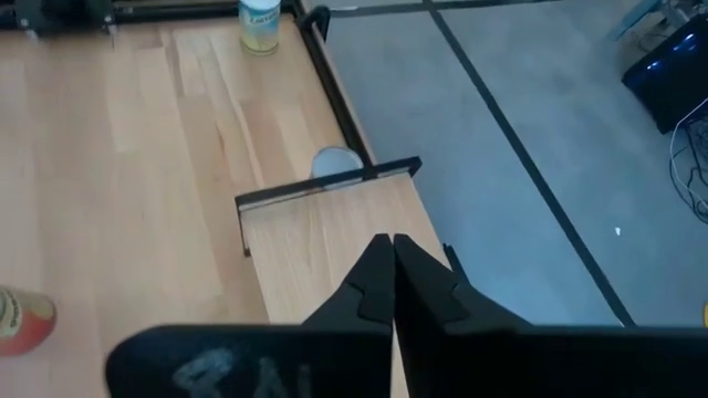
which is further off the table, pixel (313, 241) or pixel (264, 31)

It's pixel (313, 241).

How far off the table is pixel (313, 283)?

Its height is 14.6cm.

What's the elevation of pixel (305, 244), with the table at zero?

Its height is 14.6cm.

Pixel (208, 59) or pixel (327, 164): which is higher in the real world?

Pixel (327, 164) is higher.

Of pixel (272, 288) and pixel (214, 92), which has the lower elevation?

Pixel (214, 92) is lower.

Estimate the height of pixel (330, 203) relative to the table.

Its height is 14.7cm.

